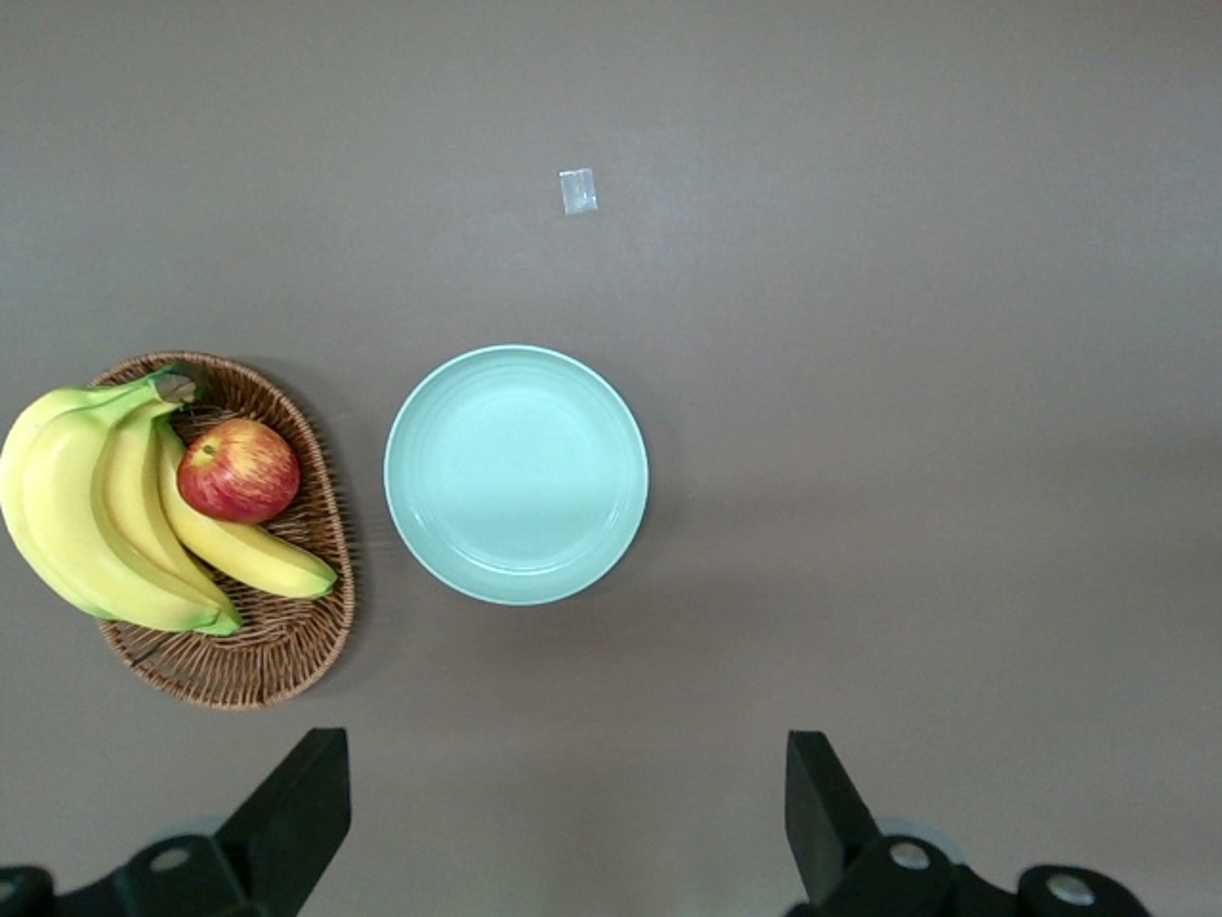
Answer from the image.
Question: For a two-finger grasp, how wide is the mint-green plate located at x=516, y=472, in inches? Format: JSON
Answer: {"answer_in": 7.8}

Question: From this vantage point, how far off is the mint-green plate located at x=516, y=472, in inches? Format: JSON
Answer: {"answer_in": 22.6}

